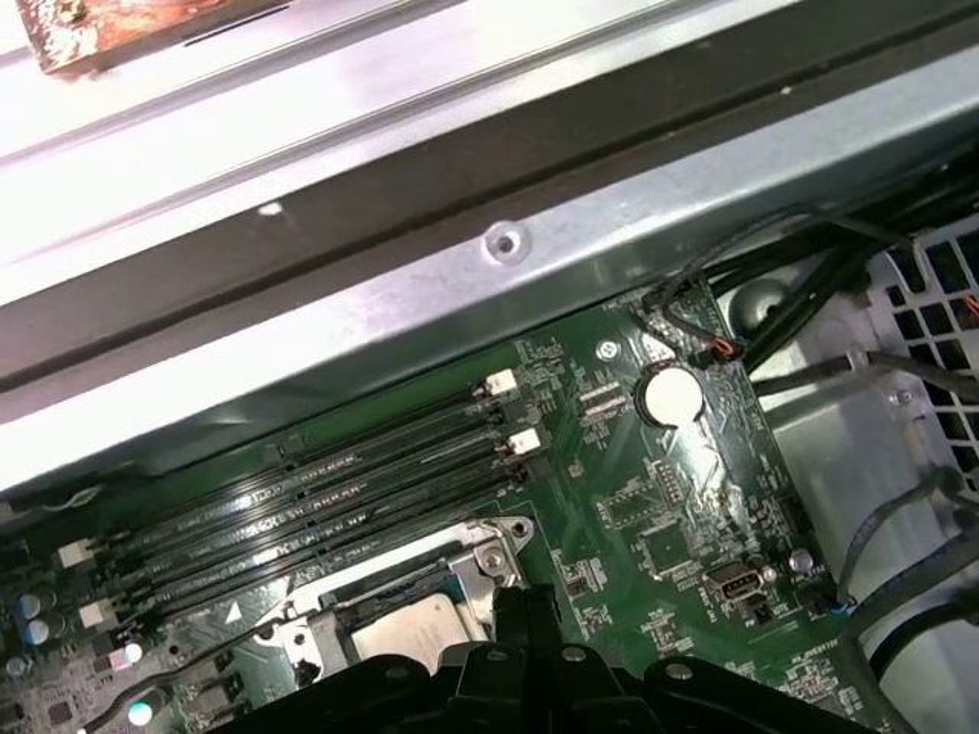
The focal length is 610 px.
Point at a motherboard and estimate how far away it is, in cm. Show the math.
Pixel: (592, 457)
Edge pixels: (51, 515), (803, 510)
Size in the image = √((803 − 51)² + (515 − 510)²) = 752 px
True size ≈ 25.7 cm
Depth = focal length × true size ÷ size in the image = 610 × 25.7 ÷ 752 = 20.8 cm
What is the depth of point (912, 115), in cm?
6.8
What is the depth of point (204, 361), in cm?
6.5
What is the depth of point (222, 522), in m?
0.209
